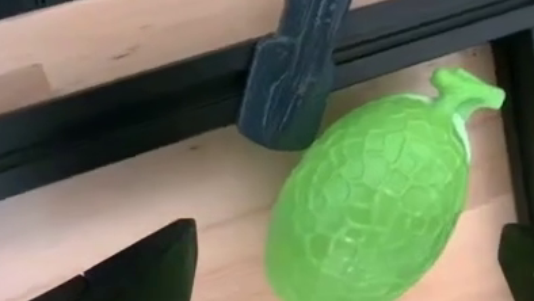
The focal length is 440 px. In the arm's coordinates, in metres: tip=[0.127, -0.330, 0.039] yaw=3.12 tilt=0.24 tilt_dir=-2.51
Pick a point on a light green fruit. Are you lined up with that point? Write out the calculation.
Light green fruit: pixel (370, 217)
Going straight down, the gripper lands at: (339, 229)
Error right in the image ≈ 0.008 m
Error up in the image ≈ 0.003 m
Image right, in the arm's axes = (cos(yaw), sin(yaw)) = (cos(3.12), sin(3.12)) = (-1.000, 0.022)
Image up, in the arm's axes = (-sin(yaw), cos(yaw)) = (-0.022, -1.000)
Move = error right × image right + error up × image up = 0.008 × (-1.000, 0.022) + 0.003 × (-0.022, -1.000) = (-0.008, -0.003) m
Target = tip + move = (0.127, -0.330) + (-0.008, -0.003) = (0.119, -0.333) m
Length of the move = √((-0.008)² + (-0.003)²) = 0.009 m
Lined up (within 0.02 m)? 0.009 < 0.02, so yes
